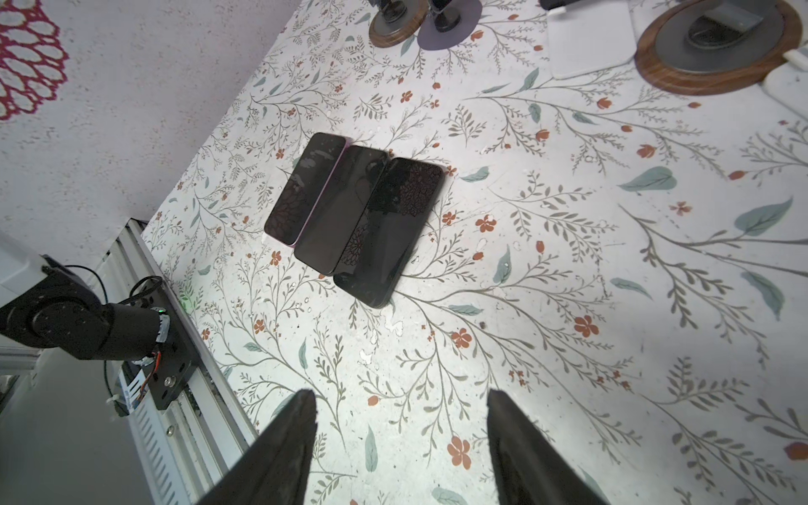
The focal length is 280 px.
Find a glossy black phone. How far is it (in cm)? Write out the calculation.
Location: (388, 228)
Opposite edges: (355, 297), (420, 161)
Size in the image = √((420 - 355)² + (297 - 161)²) = 151 px
Real size ≈ 14.6 cm
Depth = focal length × real size / size in the image = 280 × 14.6 / 151 = 27.1 cm
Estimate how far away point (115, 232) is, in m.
0.560
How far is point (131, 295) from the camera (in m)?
0.423
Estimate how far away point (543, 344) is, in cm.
20.5
